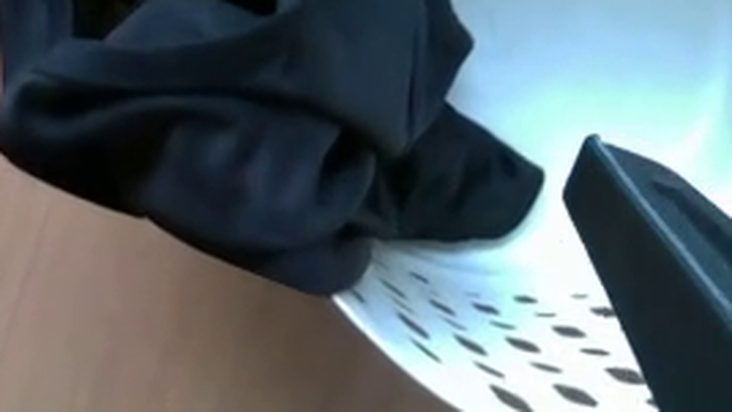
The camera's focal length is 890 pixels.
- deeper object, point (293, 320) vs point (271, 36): Point (293, 320).
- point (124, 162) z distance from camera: 0.27 metres.
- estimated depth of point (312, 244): 0.27 metres.
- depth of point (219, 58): 0.25 metres.
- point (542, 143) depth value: 0.58 metres.
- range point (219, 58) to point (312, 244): 0.06 metres.
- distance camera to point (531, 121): 0.58 metres.
